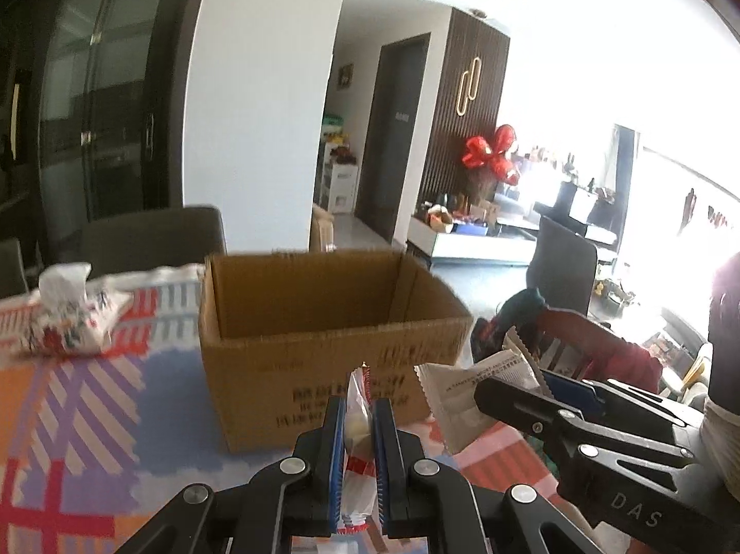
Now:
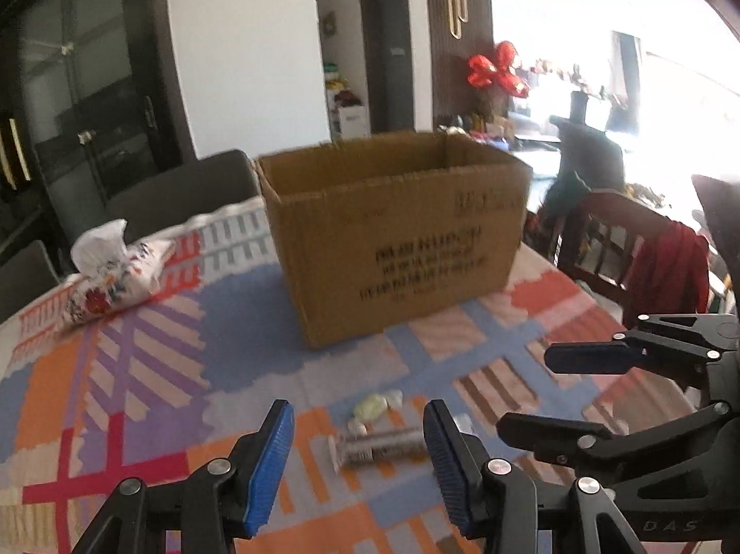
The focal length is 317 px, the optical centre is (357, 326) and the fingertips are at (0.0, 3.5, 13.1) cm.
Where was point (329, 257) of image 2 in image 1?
[249, 392]
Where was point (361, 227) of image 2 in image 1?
[279, 373]
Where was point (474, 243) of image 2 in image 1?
[396, 388]
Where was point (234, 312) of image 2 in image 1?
[172, 393]
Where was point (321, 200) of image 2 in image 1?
[243, 349]
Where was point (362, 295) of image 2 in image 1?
[279, 422]
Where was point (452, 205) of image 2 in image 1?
[375, 358]
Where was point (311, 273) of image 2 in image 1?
[232, 402]
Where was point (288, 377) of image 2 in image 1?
[207, 475]
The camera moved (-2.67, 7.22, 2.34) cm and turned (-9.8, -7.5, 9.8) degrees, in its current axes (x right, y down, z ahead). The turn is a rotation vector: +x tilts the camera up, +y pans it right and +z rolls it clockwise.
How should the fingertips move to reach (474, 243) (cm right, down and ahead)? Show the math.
Same point in image 1: (396, 388)
Lens distortion: too large to triangulate
Depth ≈ 26.6 cm
Right of the camera ≈ 10.6 cm
Down from the camera ≈ -7.5 cm
From the fingertips = (right, down, depth) − fingertips = (10.6, -7.5, 26.6) − (0.0, 3.5, 13.1) = (10.6, -11.0, 13.5) cm
If I closed now, would that point be between the fingertips? no
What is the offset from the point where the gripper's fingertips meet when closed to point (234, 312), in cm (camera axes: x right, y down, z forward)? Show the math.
Same point in image 1: (172, 393)
Lens distortion: too large to triangulate
Depth ≈ 34.5 cm
Right of the camera ≈ -14.2 cm
Down from the camera ≈ -1.7 cm
From the fingertips = (right, down, depth) − fingertips = (-14.2, -1.7, 34.5) − (0.0, 3.5, 13.1) = (-14.2, -5.2, 21.4) cm
If I closed now, would that point be between the fingertips? no
